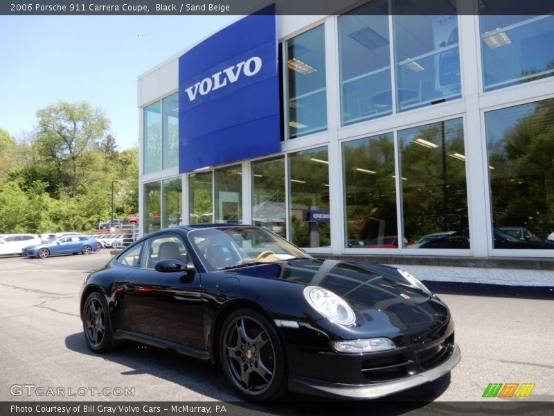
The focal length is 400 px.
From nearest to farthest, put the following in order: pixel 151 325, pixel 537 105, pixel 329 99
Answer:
pixel 151 325
pixel 537 105
pixel 329 99

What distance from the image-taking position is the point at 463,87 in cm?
873

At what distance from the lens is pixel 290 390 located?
2.66 metres

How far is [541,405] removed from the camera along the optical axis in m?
2.73

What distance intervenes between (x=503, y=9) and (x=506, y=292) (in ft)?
19.7

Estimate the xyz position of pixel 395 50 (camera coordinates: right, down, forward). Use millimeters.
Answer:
(2965, -3956, 10078)

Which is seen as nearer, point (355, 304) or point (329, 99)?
point (355, 304)

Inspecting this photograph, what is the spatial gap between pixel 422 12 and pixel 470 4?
1.26m

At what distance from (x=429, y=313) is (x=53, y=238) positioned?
102 feet

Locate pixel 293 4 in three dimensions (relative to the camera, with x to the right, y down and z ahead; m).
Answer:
(0.51, -6.09, 12.02)

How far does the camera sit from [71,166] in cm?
6431

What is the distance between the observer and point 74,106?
207 ft

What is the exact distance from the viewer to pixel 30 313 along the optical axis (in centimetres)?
720

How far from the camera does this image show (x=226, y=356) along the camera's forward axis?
3.11 meters

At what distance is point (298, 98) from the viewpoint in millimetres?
11922

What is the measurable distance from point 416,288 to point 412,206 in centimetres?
640

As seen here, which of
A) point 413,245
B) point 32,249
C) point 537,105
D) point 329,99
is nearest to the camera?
point 537,105

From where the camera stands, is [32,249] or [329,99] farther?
[32,249]

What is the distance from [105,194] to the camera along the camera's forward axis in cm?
6022

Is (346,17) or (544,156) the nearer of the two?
(544,156)

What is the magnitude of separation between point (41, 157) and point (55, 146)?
146 inches

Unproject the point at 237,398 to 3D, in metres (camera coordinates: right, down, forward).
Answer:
(-0.30, 1.43, 3.01)

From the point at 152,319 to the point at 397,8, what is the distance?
9.80 metres
